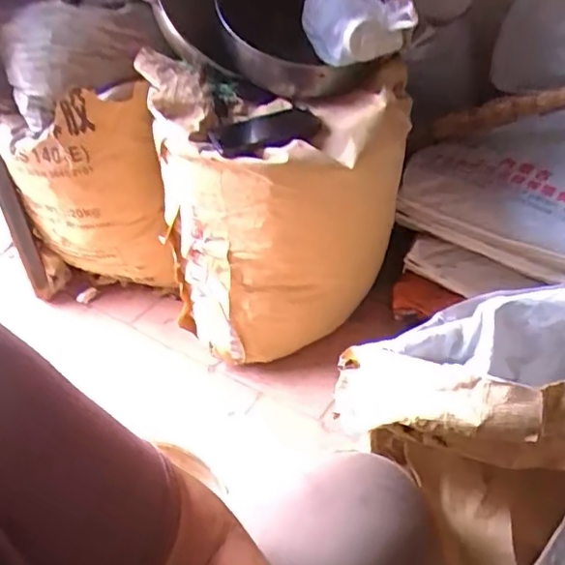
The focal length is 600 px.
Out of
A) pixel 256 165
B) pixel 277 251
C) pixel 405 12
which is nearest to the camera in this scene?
pixel 405 12

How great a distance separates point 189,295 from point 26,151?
346 mm

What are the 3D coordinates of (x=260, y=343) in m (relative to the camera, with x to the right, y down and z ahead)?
(-0.038, 0.107, 1.039)

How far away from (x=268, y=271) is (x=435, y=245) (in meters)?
0.339

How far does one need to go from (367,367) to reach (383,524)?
17.2cm

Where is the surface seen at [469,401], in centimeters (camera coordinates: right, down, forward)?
(13.1, 8.3, 42.1)

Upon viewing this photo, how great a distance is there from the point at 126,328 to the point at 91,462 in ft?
2.865

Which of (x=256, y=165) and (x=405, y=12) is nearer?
(x=405, y=12)

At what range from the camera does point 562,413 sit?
1.298 feet

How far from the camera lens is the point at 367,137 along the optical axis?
0.810 metres

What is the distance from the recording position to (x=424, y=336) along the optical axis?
0.612m

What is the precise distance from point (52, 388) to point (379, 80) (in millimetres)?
647

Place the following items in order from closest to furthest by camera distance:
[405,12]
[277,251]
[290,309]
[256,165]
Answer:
[405,12], [256,165], [277,251], [290,309]

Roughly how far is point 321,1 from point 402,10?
0.354ft

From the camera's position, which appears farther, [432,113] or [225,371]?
[225,371]

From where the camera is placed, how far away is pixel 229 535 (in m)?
0.353

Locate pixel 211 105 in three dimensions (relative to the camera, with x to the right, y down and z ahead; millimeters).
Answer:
(-95, -236, 801)

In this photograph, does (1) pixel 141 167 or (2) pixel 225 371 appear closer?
(1) pixel 141 167

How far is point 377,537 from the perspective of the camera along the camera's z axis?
0.395 metres

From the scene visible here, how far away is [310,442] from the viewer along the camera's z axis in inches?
40.99

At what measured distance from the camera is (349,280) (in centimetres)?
106.5

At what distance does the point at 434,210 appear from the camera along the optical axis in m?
1.016

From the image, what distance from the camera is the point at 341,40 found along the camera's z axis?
29.41 inches
